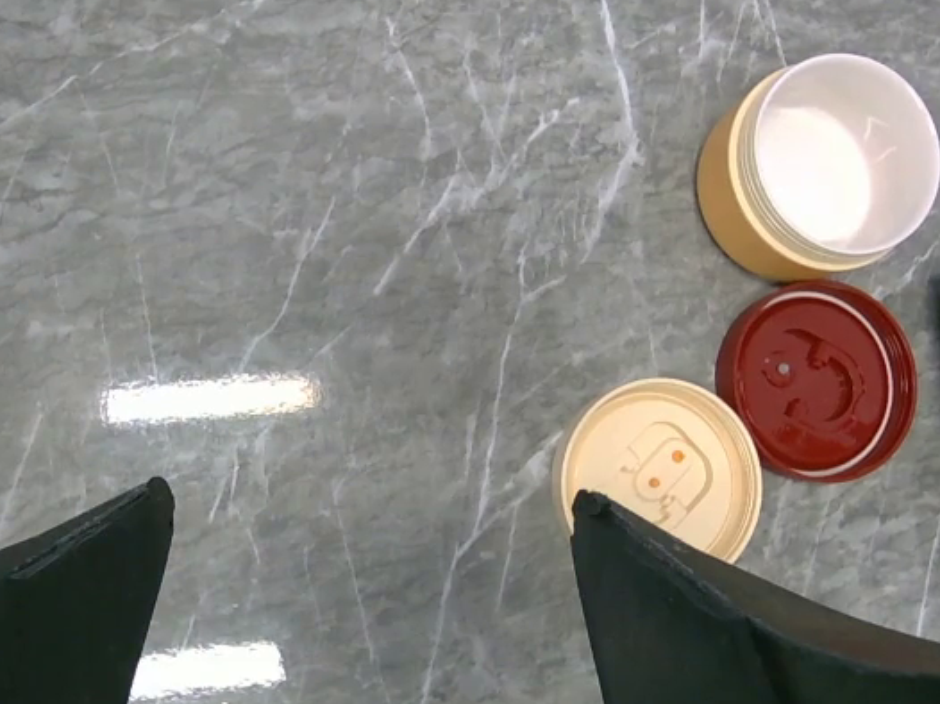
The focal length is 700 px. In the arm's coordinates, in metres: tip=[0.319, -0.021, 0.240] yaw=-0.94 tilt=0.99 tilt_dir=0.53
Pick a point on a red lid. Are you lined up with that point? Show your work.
Red lid: pixel (815, 368)
Where the gripper would land, going straight down: (328, 494)
Offset right in the image: about 0.286 m
Offset up in the image: about 0.076 m
Image right, in the arm's axes = (cos(yaw), sin(yaw)) = (cos(-0.94), sin(-0.94)) = (0.590, -0.808)
Image up, in the arm's axes = (-sin(yaw), cos(yaw)) = (0.808, 0.590)
Move = offset right * image right + offset up * image up = 0.286 * (0.590, -0.808) + 0.076 * (0.808, 0.590) = (0.230, -0.186) m
Target = tip + move = (0.319, -0.021) + (0.230, -0.186) = (0.549, -0.207) m
Distance to move = sqrt(0.230^2 + (-0.186)^2) = 0.296 m
Lined up (within 0.02 m)? 0.296 >= 0.02, so no
